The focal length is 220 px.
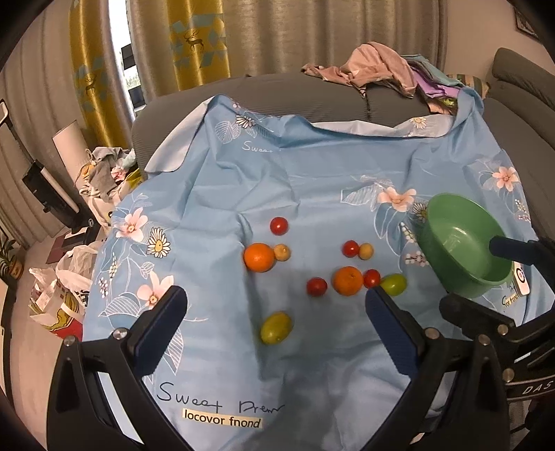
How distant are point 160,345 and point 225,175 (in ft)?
1.533

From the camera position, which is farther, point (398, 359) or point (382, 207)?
point (382, 207)

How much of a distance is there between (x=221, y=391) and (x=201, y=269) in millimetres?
195

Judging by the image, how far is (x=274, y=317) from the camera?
0.816 ft

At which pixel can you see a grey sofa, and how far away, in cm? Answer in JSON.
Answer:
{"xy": [312, 96], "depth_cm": 55.3}

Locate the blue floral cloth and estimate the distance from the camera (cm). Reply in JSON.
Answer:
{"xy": [312, 180], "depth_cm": 46.4}

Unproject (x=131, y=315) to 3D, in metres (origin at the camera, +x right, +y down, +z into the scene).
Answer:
(-0.239, 0.146, 0.267)

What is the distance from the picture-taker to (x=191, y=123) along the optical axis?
1.673 feet

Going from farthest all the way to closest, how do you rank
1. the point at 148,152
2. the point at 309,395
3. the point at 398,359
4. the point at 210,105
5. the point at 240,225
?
the point at 148,152, the point at 210,105, the point at 240,225, the point at 309,395, the point at 398,359

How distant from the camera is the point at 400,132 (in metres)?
0.557

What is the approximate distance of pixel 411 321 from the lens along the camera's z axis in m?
0.071

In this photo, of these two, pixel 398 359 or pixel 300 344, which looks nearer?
pixel 398 359

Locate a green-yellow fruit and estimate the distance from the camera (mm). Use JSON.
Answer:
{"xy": [275, 327], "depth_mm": 236}

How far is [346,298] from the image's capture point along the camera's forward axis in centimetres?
28.4

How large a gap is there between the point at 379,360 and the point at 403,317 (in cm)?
19.2

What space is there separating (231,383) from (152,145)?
0.636 metres

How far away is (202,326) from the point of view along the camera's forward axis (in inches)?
10.43

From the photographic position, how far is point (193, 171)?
19.79 inches

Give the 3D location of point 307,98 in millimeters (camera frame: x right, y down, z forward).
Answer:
(89, -379, 551)

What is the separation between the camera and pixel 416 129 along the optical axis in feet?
1.785
